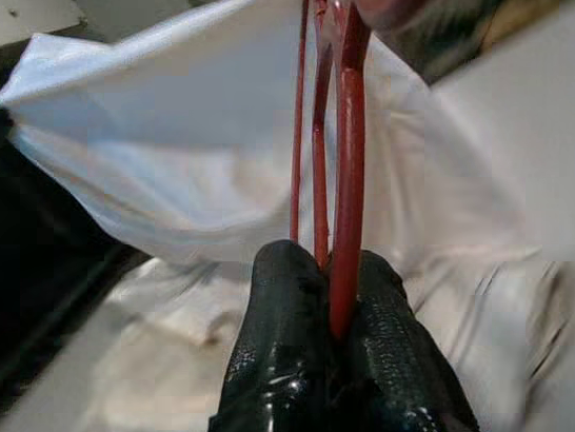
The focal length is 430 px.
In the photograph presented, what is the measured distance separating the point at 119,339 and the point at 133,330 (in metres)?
0.015

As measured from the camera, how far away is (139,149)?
0.286 metres

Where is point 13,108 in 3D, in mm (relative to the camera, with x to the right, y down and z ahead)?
(-176, -69, 274)

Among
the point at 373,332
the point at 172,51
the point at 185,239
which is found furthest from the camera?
the point at 185,239

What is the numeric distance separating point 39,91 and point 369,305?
27.6 centimetres

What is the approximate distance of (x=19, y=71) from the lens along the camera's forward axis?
279mm

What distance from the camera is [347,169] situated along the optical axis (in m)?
0.066

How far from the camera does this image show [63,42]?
0.274m

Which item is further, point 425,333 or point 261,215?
point 261,215

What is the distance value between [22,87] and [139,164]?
0.084 metres

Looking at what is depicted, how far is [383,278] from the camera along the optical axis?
0.245 ft

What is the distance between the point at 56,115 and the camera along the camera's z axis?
10.95 inches

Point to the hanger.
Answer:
(350, 154)

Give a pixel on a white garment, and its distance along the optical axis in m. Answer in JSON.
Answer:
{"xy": [163, 154], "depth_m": 0.284}

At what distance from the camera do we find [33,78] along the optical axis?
27.0 centimetres

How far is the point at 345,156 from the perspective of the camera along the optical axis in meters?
0.066

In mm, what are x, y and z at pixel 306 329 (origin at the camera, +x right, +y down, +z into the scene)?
(3, 17, 62)

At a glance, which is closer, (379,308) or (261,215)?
(379,308)
